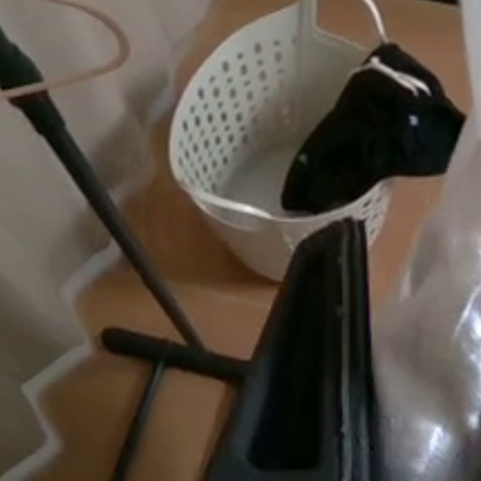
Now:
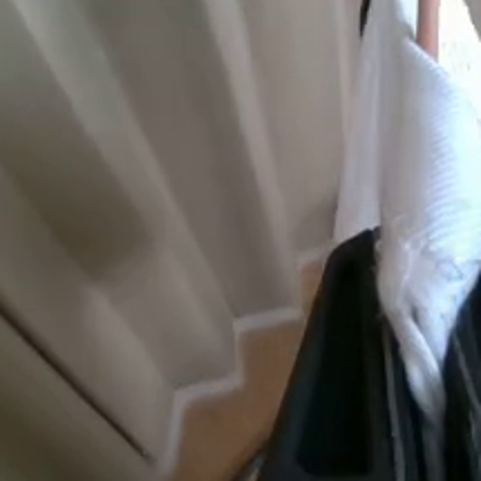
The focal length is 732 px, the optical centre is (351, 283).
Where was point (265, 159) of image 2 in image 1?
out of view
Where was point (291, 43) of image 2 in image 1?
out of view
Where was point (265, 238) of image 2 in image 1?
[16, 298]
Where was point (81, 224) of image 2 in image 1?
out of view
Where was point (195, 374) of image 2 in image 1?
out of view
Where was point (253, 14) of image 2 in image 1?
out of view
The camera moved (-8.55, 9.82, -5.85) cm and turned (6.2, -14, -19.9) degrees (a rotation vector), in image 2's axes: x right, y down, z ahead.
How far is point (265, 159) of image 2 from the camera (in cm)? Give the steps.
In image 1: out of view, so can't triangulate
Depth ≈ 115.9 cm
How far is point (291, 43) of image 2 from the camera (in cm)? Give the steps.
In image 1: out of view, so can't triangulate
Depth ≈ 107.0 cm
